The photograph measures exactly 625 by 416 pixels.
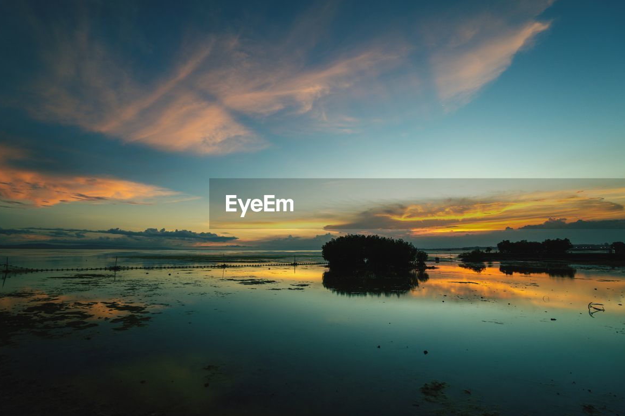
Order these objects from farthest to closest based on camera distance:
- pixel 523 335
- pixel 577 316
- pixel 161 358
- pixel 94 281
pixel 94 281, pixel 577 316, pixel 523 335, pixel 161 358

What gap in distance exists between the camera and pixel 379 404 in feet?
33.3

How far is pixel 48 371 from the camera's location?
40.9ft

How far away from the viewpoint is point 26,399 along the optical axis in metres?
10.3

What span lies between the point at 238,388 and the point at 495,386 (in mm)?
9812

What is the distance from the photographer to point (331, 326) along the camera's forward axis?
20.8 meters

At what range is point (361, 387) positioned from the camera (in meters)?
11.5

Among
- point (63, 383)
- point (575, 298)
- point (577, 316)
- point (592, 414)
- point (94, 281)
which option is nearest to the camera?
point (592, 414)

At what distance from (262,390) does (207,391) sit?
1990mm

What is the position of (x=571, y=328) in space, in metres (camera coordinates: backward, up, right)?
(-19.66, -7.99, 16.92)

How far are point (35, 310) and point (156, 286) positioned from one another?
1616 centimetres

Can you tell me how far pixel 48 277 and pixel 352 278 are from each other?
4829 cm

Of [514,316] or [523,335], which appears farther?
[514,316]

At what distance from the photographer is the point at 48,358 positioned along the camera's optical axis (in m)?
13.9

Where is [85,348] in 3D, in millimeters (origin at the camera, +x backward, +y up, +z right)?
(-15239, -7194, -11494)

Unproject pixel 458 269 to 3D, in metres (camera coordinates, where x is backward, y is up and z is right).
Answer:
(-77.67, -16.14, 37.82)

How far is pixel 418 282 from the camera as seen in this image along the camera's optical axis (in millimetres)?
47317

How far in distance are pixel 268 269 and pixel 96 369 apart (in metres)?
62.7

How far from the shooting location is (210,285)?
41.7m

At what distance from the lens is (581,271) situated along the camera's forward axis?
6231 cm

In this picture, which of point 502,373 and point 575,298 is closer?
point 502,373

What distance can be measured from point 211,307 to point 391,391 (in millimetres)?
19698

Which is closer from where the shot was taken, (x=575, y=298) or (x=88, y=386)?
(x=88, y=386)
